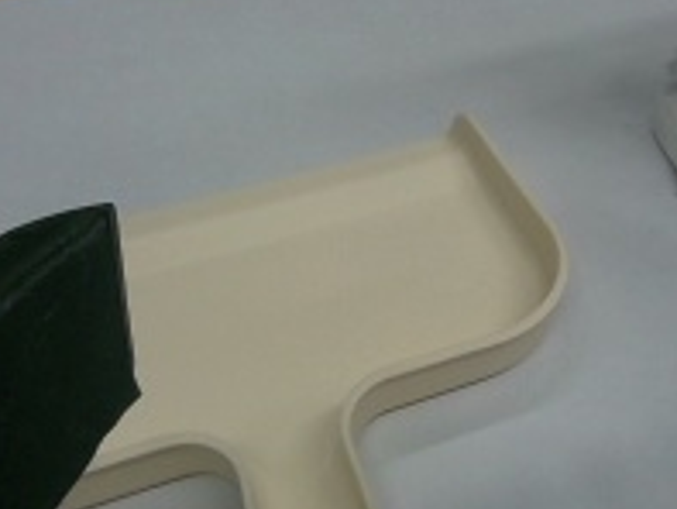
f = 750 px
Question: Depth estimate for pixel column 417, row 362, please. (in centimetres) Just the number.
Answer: 18.6

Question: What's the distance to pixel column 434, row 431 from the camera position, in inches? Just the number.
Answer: 7.5

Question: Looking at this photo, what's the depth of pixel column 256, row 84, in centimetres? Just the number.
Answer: 30.8

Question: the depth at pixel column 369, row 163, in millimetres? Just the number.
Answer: 259

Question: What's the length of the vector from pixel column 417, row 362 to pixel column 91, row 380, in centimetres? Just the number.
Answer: 11.5

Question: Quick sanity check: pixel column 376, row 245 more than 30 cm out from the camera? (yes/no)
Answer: No.

